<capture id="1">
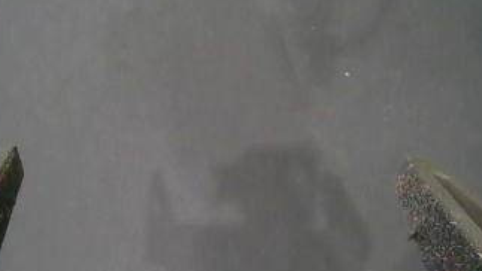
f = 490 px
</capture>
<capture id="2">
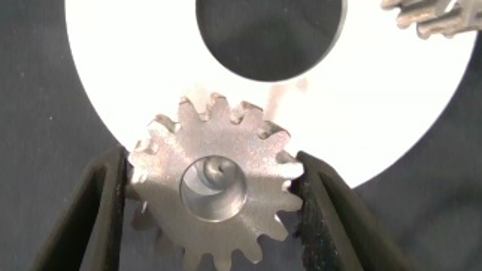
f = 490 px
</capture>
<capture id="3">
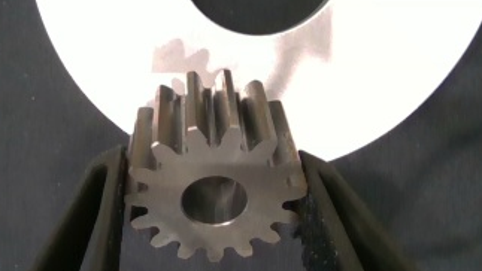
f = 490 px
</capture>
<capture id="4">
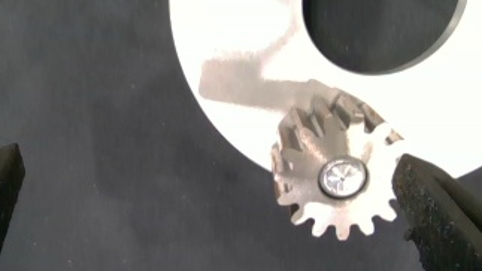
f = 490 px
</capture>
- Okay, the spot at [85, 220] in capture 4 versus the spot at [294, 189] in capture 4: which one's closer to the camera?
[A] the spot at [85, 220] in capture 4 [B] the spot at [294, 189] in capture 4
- [B]
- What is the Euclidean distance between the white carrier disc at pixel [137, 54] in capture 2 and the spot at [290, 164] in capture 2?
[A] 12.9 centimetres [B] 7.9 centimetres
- [B]
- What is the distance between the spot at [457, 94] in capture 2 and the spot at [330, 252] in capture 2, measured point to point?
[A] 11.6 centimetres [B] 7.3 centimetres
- [A]
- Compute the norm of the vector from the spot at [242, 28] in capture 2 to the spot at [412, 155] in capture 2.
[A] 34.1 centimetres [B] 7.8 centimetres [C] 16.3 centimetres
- [B]
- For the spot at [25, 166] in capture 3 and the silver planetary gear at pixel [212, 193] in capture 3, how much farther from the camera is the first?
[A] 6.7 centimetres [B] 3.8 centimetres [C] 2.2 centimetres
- [B]
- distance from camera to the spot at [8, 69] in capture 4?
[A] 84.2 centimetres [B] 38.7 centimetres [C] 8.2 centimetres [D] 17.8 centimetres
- [D]
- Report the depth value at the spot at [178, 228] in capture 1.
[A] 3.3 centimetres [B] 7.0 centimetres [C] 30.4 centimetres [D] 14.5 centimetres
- [C]
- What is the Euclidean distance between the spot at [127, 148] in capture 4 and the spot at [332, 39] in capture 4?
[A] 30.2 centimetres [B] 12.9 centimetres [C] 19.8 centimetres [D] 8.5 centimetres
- [D]
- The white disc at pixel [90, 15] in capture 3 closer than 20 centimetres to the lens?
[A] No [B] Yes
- [B]
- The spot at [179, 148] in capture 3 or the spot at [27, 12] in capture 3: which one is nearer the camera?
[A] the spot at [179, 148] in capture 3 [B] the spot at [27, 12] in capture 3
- [A]
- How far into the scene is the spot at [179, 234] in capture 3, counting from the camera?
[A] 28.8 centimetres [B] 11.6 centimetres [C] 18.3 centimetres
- [B]
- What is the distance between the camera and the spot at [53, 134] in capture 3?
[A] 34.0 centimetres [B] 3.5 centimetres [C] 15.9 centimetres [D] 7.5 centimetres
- [C]
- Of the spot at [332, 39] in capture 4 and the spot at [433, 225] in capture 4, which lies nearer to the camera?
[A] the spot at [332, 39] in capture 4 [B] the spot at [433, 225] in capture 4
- [B]
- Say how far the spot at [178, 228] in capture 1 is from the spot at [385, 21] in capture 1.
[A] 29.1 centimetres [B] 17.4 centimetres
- [B]
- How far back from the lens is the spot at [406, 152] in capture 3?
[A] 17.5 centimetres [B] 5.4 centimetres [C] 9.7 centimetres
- [A]
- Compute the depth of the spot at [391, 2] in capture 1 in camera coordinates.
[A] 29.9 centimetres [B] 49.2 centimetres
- [A]
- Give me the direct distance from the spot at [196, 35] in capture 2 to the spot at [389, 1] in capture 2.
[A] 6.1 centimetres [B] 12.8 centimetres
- [A]
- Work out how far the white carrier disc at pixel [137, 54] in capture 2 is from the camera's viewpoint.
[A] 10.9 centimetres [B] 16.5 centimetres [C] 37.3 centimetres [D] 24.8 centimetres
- [B]
